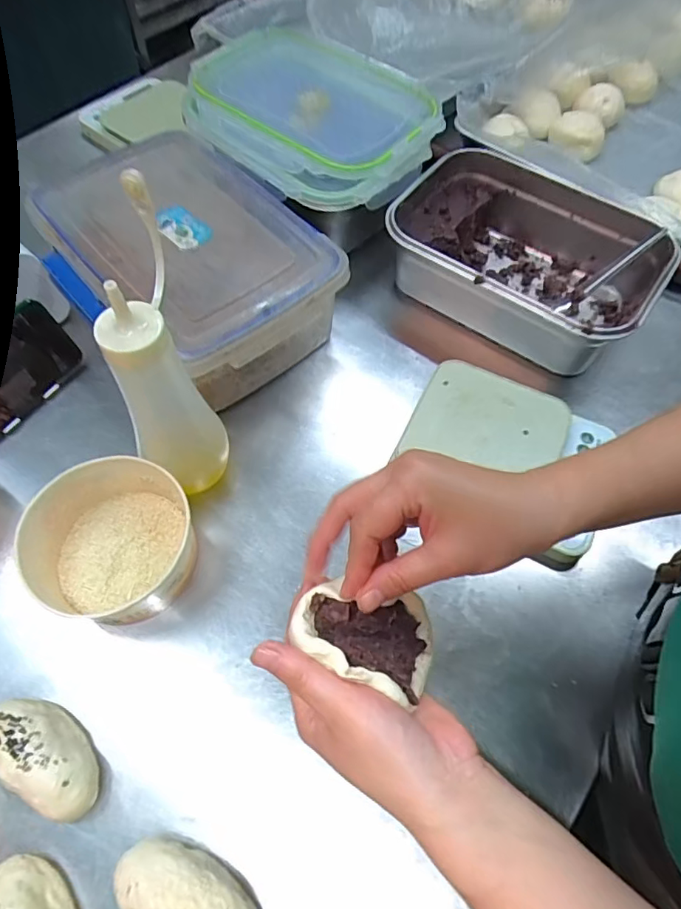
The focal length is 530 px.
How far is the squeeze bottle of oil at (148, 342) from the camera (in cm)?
42.0
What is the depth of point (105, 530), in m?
0.42
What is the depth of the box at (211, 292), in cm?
57.9
